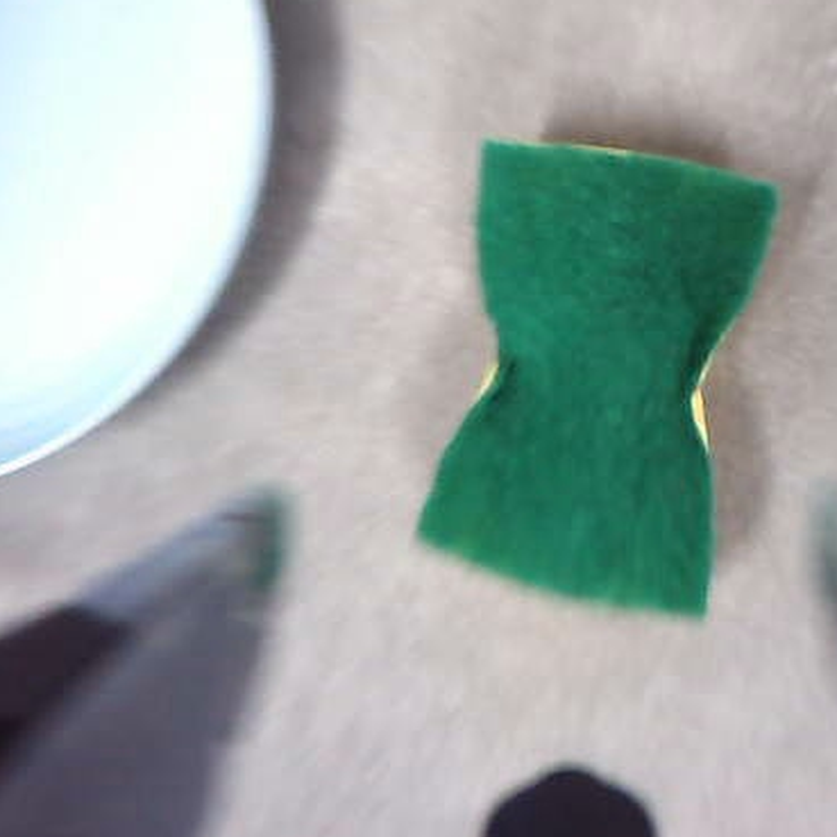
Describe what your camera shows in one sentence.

A green scouring sponge with a narrowed middle lies on a pale beige surface, with part of a round, whitish plate-like object at the upper left and blurry gripper fingers at the edges.

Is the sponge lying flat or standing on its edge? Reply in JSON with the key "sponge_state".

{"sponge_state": "lying flat"}

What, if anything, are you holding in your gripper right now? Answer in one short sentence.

I'm not holding anything.

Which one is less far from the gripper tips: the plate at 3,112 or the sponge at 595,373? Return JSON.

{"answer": "sponge"}

